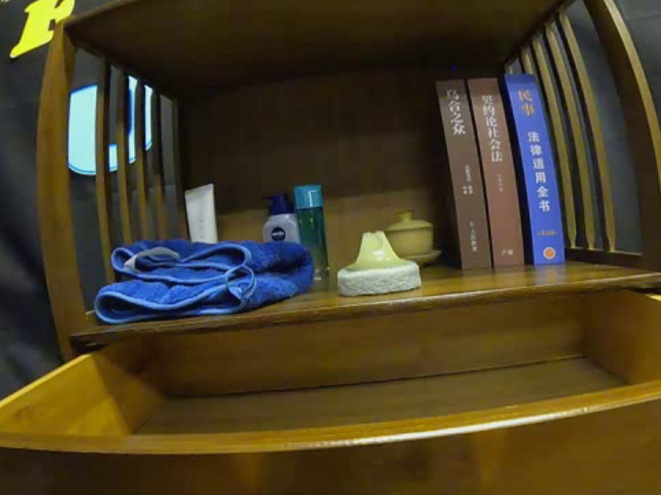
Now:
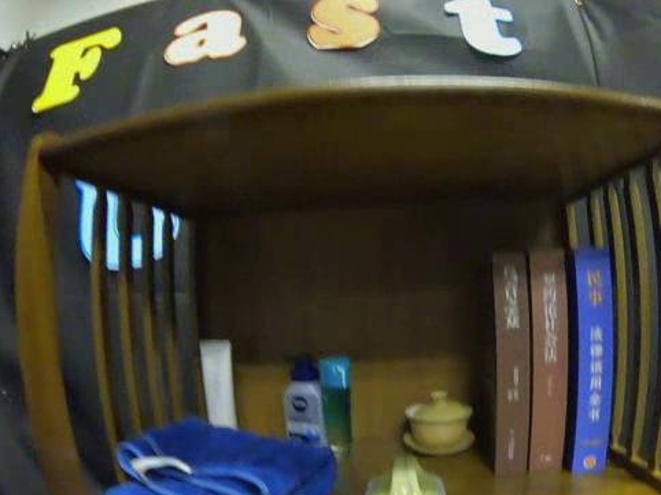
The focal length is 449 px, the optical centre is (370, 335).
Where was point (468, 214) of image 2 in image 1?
[418, 76]
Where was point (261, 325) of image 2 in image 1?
[240, 178]
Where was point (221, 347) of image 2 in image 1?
[204, 191]
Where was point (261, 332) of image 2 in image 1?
[241, 183]
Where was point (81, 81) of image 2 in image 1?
[56, 25]
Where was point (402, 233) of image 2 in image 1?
[361, 93]
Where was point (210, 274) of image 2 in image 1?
[193, 145]
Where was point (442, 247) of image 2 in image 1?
[397, 102]
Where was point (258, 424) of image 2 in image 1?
hidden
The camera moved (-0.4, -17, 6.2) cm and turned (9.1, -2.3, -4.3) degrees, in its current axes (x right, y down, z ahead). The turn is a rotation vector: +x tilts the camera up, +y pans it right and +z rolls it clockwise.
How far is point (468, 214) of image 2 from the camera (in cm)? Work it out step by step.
Same point in image 1: (418, 76)
Lens distortion: too large to triangulate
Estimated depth ≈ 60.0 cm
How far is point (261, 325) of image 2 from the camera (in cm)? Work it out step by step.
Same point in image 1: (240, 178)
Lens distortion: too large to triangulate
Estimated depth ≈ 62.6 cm
